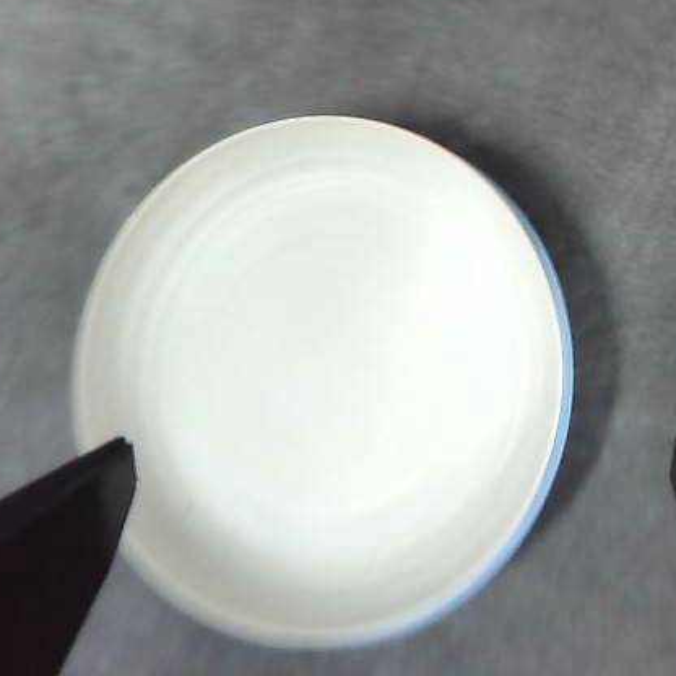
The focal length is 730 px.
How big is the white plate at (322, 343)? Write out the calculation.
Real size ~ 19.6 cm
Opposite edges: (322, 117), (322, 645)
Apparent size = 645 - 117 = 528 px
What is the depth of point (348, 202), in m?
0.303
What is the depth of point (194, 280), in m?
0.331
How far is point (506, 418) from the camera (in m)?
0.264
